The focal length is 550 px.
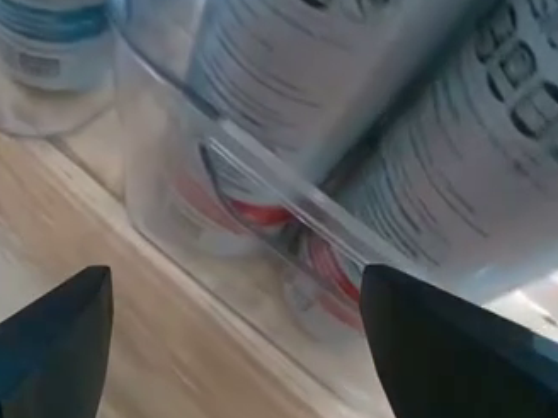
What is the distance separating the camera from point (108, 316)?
9.6 cm

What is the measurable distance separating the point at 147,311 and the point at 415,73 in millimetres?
126

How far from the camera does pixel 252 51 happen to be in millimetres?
122

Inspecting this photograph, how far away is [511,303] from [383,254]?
0.144m

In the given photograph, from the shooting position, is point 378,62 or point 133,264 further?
point 133,264

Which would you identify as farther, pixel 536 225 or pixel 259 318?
pixel 259 318

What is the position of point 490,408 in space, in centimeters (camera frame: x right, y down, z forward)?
(2.6, 2.4, 7.3)

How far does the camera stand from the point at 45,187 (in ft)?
0.683

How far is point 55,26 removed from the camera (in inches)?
7.32

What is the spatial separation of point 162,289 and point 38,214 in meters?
0.056

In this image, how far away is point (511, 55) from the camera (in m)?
0.107

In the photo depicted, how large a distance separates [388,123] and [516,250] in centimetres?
4.3

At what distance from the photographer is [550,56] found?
0.101 meters

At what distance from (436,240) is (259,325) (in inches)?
3.78

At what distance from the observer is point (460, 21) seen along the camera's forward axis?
11.8 cm

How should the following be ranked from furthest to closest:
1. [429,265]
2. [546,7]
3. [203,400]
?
[203,400], [429,265], [546,7]

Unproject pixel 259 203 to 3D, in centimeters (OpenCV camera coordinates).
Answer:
(-0.6, -0.2, 15.6)

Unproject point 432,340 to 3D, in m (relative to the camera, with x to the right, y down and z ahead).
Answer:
(0.022, 0.019, 0.085)

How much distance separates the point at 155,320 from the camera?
7.91 inches

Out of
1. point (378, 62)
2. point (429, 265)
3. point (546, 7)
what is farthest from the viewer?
point (429, 265)

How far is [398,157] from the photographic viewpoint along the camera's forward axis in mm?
140

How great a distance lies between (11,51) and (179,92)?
0.115 m

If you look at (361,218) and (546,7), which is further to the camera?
(361,218)
